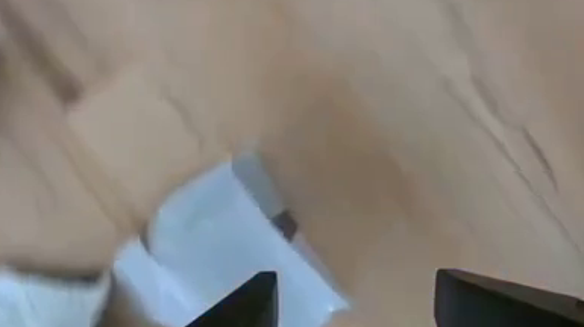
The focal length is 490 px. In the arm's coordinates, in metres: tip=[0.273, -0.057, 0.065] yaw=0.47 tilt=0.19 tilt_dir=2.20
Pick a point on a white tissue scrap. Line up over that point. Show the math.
White tissue scrap: pixel (32, 312)
Where the gripper would land: (345, 219)
Gap right in the picture ≈ -0.115 m
Gap up in the picture ≈ -0.034 m
Picture right, in the arm's axes = (cos(yaw), sin(yaw)) = (cos(0.47), sin(0.47)) = (0.892, 0.453)
Picture up, in the arm's axes = (-sin(yaw), cos(yaw)) = (-0.453, 0.892)
Move = gap right × picture right + gap up × picture up = -0.115 × (0.892, 0.453) + (-0.034) × (-0.453, 0.892) = (-0.087, -0.082) m
Target = tip + move = (0.273, -0.057) + (-0.087, -0.082) = (0.186, -0.139) m
Distance to move = √((-0.087)² + (-0.082)²) = 0.120 m
Lined up to begin with (within 0.02 m)? 0.120 ≥ 0.02, so no
